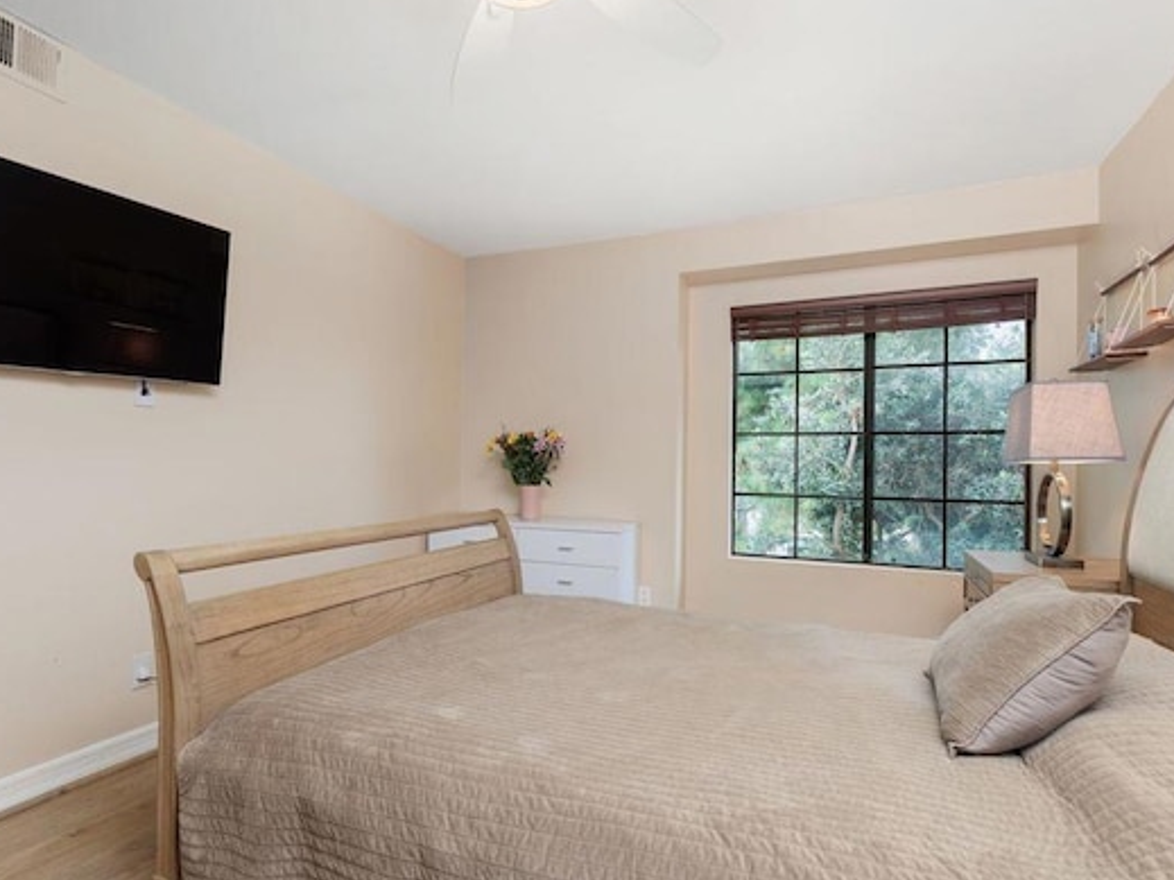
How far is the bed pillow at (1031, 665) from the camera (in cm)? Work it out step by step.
Opposite edges: (937, 724), (1136, 599)
Actual size ≈ 38.5 cm
Size in the image = sqrt((1136 - 937)^2 + (724 - 599)^2) = 235 px
Focal length ≈ 670 px
Distance from the camera = focal length * actual size / size in the image = 670 * 38.5 / 235 = 109.8 cm
